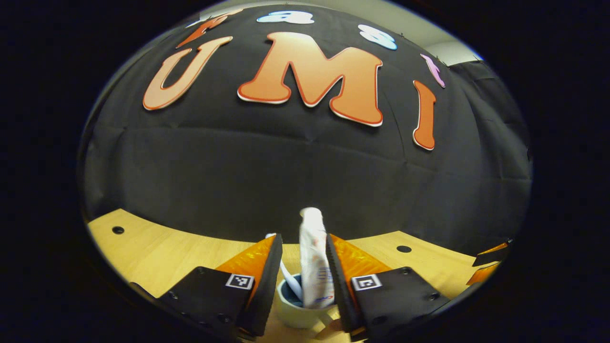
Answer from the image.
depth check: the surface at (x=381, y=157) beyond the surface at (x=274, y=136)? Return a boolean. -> true
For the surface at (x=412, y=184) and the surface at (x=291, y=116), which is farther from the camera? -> the surface at (x=412, y=184)
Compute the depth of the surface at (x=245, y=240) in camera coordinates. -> ~348mm
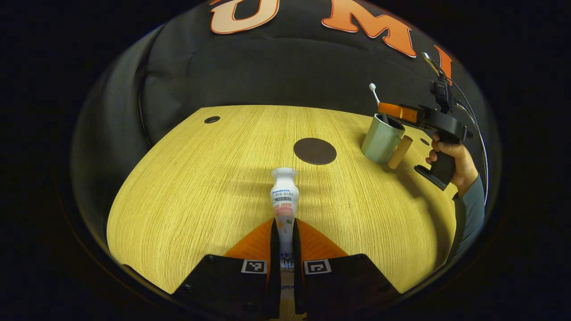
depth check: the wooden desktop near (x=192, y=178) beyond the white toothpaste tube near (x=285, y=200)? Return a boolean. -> true
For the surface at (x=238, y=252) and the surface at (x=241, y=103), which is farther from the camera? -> the surface at (x=241, y=103)
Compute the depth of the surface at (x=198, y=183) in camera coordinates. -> ~255mm
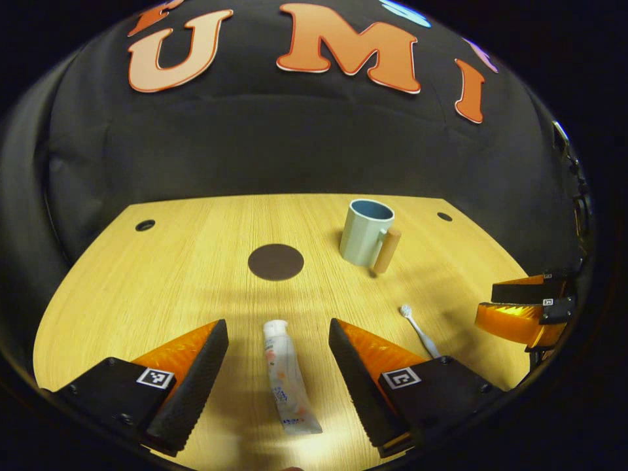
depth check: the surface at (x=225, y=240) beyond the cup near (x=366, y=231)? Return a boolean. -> true
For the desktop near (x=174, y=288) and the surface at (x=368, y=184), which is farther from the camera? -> the surface at (x=368, y=184)
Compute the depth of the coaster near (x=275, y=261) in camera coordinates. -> ~321mm
